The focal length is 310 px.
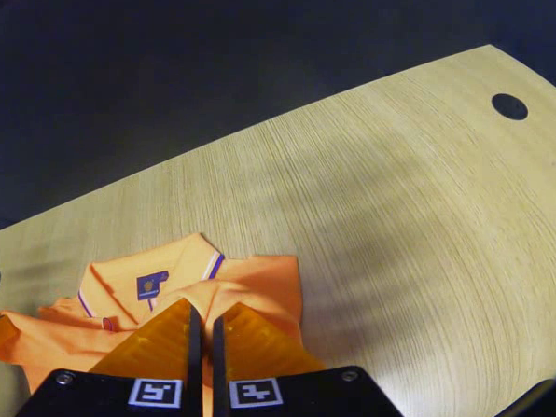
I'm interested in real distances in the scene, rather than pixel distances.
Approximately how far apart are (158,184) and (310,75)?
0.247m

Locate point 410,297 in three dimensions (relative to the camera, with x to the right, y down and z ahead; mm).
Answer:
(109, 81, 214)

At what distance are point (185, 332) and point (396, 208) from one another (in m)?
0.219

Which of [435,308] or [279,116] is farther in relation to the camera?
[279,116]

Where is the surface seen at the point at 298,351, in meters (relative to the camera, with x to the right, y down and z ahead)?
(0.011, 0.061, 0.102)

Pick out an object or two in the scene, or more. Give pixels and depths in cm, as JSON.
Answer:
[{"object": "collar", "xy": [147, 284], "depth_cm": 27.1}]

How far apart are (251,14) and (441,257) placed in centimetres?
30.0

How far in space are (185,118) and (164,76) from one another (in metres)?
0.070

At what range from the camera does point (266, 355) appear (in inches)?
3.89

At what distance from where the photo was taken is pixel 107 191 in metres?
0.375

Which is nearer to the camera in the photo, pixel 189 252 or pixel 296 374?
pixel 296 374

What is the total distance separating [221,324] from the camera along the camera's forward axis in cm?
12.0

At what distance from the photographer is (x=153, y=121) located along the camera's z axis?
12.32 inches

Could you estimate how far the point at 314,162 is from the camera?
31.8cm

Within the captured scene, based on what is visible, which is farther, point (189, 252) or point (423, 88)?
point (423, 88)

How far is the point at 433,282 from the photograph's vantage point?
0.215 metres

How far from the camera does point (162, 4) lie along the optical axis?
0.190 metres

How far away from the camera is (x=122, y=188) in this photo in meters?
0.370
